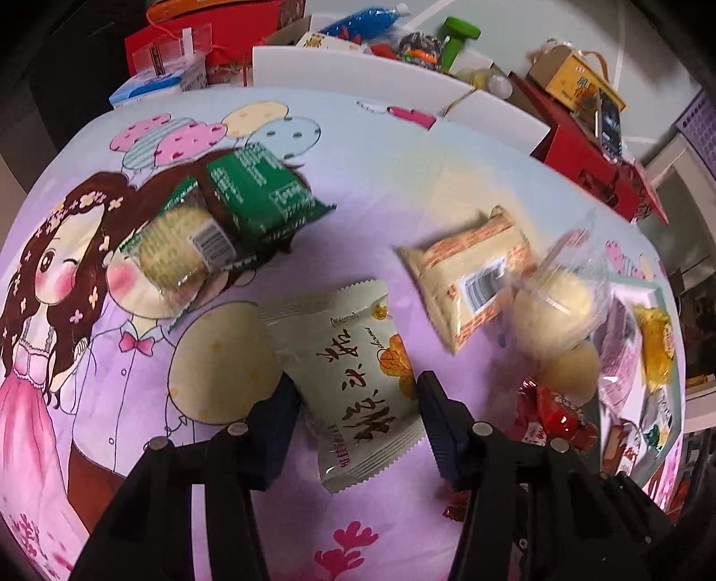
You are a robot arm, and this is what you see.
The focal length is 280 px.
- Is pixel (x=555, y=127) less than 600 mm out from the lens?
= Yes
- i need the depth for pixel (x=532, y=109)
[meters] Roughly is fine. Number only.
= 0.29
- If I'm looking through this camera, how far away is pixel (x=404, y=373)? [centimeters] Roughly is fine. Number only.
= 12
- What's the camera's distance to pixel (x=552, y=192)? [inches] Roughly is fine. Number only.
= 10
